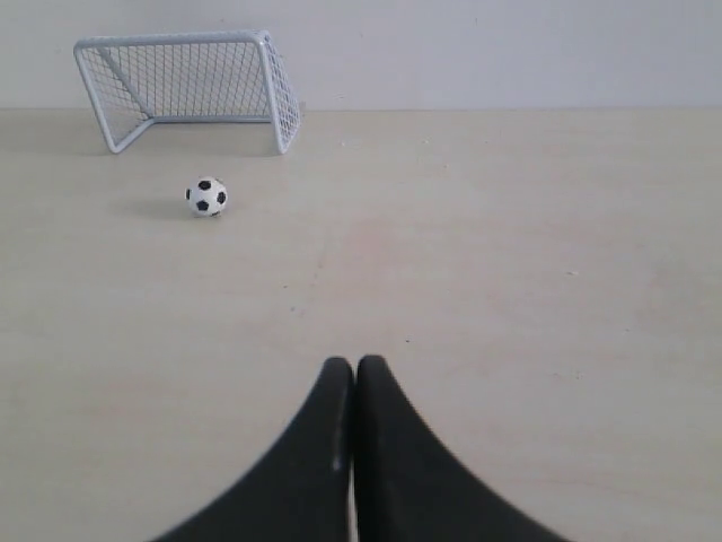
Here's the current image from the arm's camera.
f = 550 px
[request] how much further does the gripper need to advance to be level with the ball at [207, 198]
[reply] 37.7 centimetres
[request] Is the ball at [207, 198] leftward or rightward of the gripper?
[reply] Left
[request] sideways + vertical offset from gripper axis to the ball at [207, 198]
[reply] Left by 13.0 centimetres, down by 5.8 centimetres
